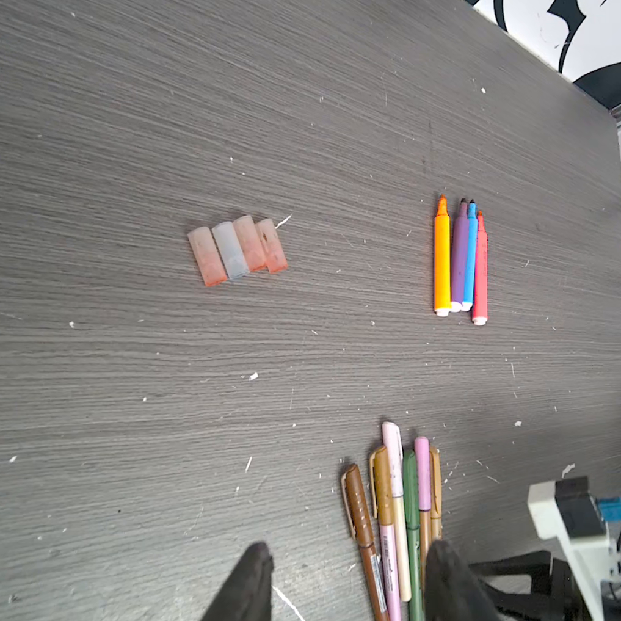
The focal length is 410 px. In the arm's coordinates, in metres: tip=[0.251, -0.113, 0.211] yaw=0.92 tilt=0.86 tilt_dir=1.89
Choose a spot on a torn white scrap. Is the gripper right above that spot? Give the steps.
Torn white scrap: pixel (288, 606)
Spot straight below the gripper: (165, 481)
Gap right in the picture ≈ 0.090 m
Gap up in the picture ≈ -0.086 m
Picture right, in the arm's axes = (cos(yaw), sin(yaw)) = (cos(0.92), sin(0.92)) = (0.606, 0.796)
Picture up, in the arm's axes = (-sin(yaw), cos(yaw)) = (-0.796, 0.606)
Move = gap right × picture right + gap up × picture up = 0.090 × (0.606, 0.796) + (-0.086) × (-0.796, 0.606) = (0.123, 0.020) m
Goal = tip + move = (0.251, -0.113) + (0.123, 0.020) = (0.374, -0.093) m
Length of the move = √(0.123² + 0.020²) = 0.125 m
Lined up (within 0.02 m)? 0.125 ≥ 0.02, so no
